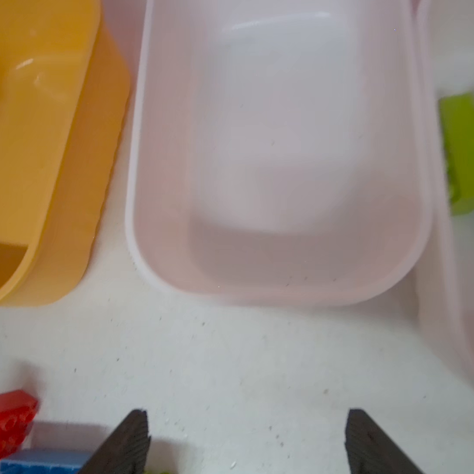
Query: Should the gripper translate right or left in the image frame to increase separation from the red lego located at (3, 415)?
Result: right
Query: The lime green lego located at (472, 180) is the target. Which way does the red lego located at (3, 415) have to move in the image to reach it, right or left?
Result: right
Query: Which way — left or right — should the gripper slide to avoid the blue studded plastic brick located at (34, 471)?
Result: right
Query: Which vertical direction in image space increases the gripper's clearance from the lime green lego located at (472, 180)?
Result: down
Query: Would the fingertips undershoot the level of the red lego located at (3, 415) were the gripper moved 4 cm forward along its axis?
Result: yes
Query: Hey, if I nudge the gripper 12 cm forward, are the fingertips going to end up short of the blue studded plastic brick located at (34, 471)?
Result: no
